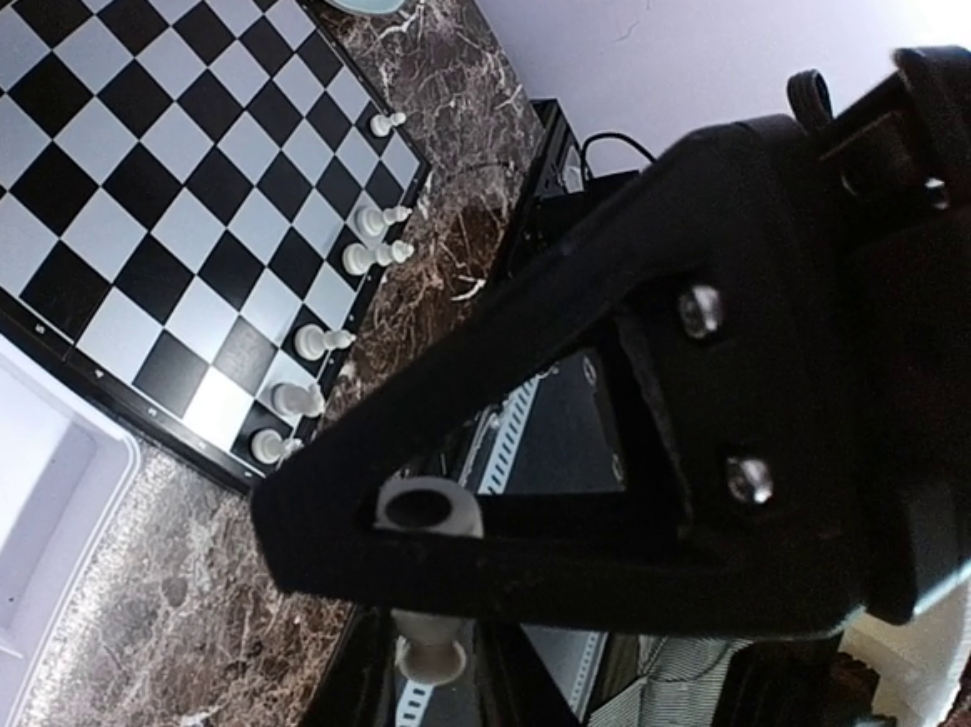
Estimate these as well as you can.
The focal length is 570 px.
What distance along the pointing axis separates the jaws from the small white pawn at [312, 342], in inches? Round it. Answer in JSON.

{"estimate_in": 9}

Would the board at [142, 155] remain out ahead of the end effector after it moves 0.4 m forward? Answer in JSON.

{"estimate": false}

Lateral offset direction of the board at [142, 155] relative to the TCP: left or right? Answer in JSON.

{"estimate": "left"}

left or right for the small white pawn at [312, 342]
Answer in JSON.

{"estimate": "left"}

